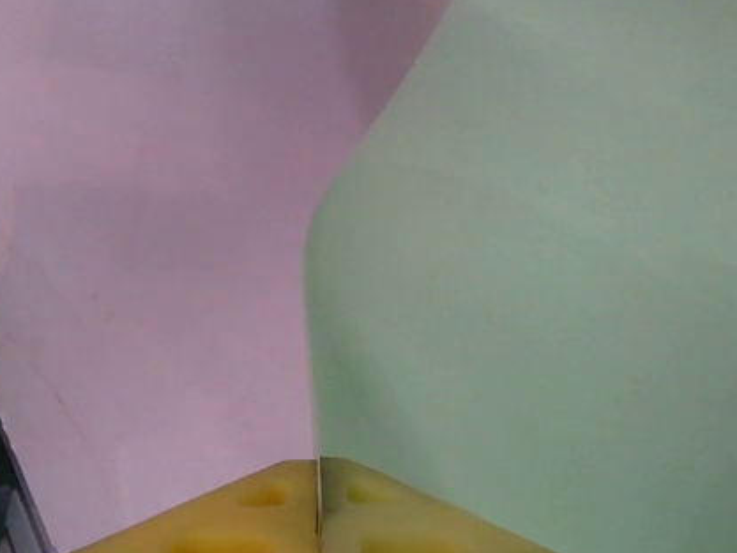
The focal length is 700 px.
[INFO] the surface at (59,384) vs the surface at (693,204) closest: The surface at (693,204)
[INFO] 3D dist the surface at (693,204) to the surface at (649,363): 2 cm
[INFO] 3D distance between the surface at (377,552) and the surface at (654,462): 5 cm
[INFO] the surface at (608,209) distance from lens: 10 cm
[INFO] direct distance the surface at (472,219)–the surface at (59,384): 20 cm
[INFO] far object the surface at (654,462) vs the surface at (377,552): The surface at (654,462)
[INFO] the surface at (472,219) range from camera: 12 cm
